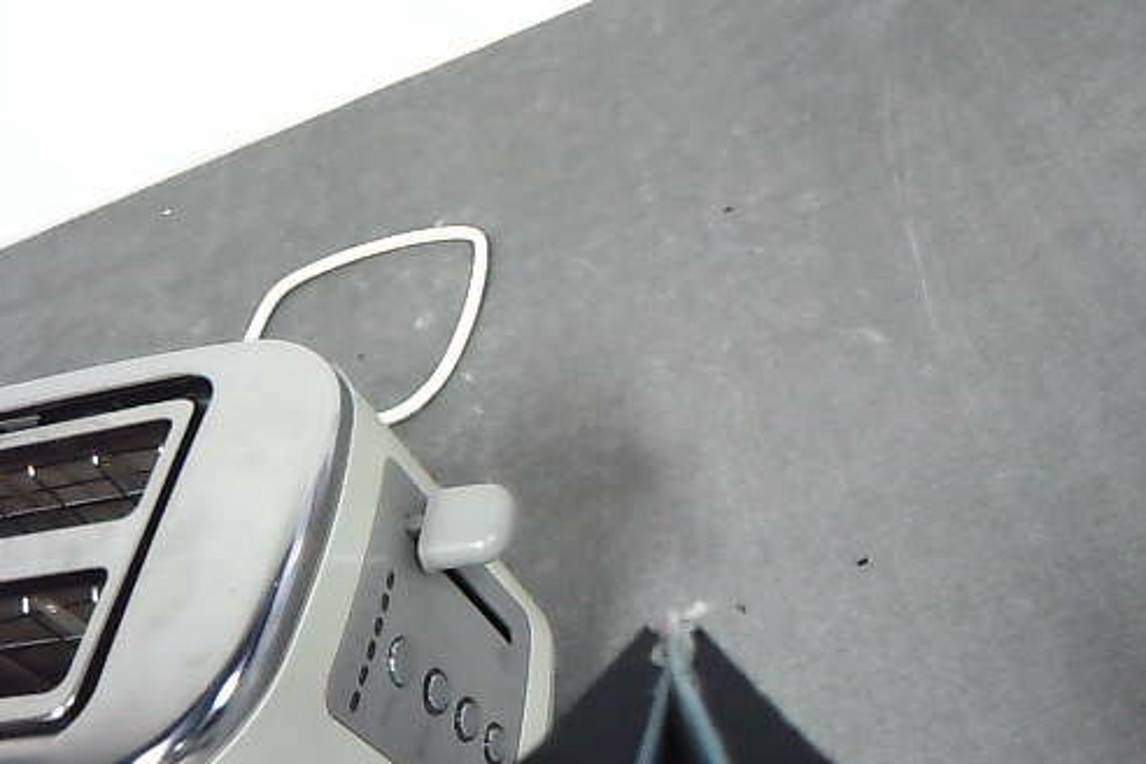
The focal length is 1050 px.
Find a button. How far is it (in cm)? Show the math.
Position in the image: (467, 525)
Endpoints: (420, 528), (513, 528)
Span in the image = 513 - 420 = 93 px
Physical span ≈ 2.9 cm
Depth = focal length · physical span / span in the image = 1050 · 2.9 / 93 = 32.7 cm
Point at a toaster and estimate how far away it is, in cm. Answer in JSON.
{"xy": [138, 590], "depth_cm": 27.2}
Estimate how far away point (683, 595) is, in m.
0.438
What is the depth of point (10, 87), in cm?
72.2
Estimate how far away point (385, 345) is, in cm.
59.6
